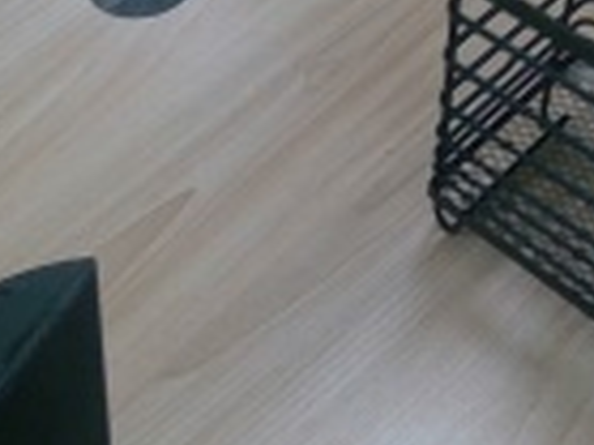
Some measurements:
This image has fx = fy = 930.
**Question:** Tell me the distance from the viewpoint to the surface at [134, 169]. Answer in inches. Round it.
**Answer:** 14 inches

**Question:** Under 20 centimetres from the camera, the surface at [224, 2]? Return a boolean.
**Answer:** false

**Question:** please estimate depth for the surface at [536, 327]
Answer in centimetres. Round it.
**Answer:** 31 centimetres

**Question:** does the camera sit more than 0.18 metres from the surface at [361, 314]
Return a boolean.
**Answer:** true

